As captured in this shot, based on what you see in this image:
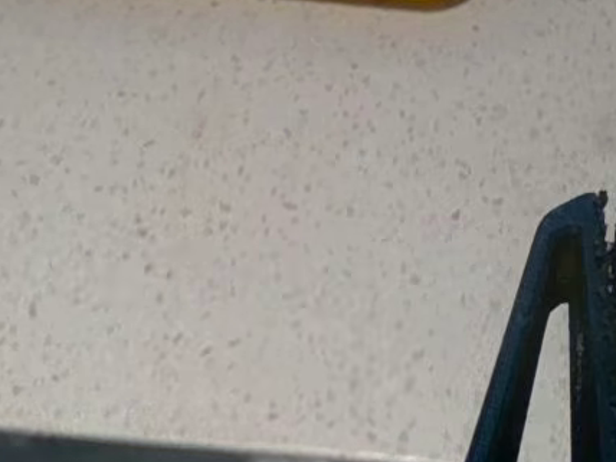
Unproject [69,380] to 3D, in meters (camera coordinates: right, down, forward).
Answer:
(-0.081, 0.053, 0.349)

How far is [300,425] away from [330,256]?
63mm

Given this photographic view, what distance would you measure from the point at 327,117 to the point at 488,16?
0.079m

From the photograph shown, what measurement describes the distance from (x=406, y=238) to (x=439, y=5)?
0.105 m

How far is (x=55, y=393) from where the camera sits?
34.9cm

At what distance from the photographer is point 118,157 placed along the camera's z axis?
38.3 cm

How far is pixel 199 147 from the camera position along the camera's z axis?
0.378m

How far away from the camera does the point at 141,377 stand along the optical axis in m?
0.345

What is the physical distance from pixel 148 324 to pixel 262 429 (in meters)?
0.058

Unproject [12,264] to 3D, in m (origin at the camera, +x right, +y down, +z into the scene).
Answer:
(-0.106, 0.013, 0.372)

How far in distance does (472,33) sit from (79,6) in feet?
0.532

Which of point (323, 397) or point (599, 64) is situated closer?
point (323, 397)

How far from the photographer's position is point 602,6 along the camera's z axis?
37.3 centimetres

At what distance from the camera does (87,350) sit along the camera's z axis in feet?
1.158

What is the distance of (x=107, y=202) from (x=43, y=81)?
0.062m

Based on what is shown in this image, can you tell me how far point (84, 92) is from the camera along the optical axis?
39.7 centimetres

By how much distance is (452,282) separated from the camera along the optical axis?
33.8 cm

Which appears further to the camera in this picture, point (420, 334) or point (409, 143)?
point (409, 143)

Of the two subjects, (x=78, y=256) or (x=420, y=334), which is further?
(x=78, y=256)

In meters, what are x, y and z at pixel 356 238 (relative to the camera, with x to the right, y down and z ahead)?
(0.019, 0.003, 0.351)

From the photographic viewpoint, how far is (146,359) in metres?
0.347
